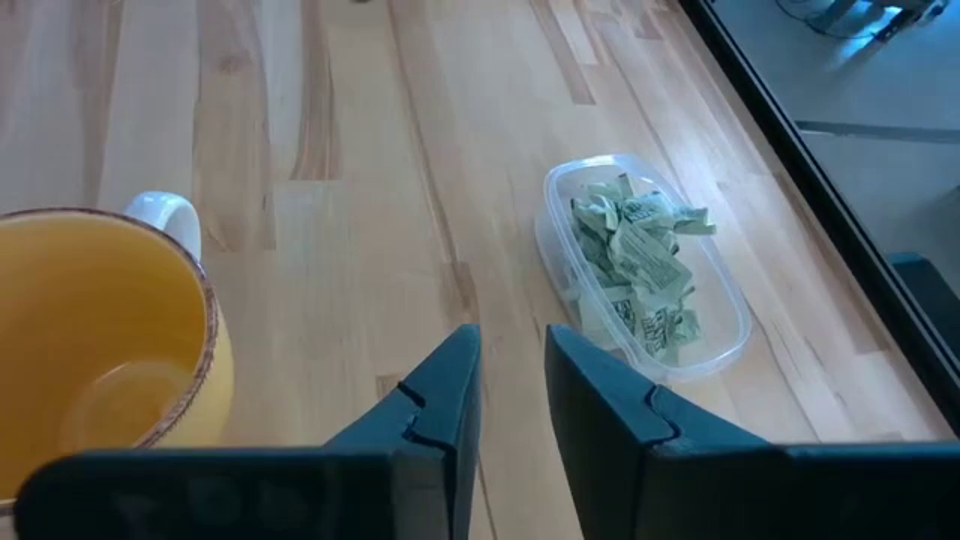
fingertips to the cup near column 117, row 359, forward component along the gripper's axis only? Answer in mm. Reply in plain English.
Moving straight along its axis, the tool tip reaches the level of the cup near column 117, row 359 after 84 millimeters.
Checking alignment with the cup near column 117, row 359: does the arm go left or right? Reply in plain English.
The cup near column 117, row 359 lies to the gripper's left.
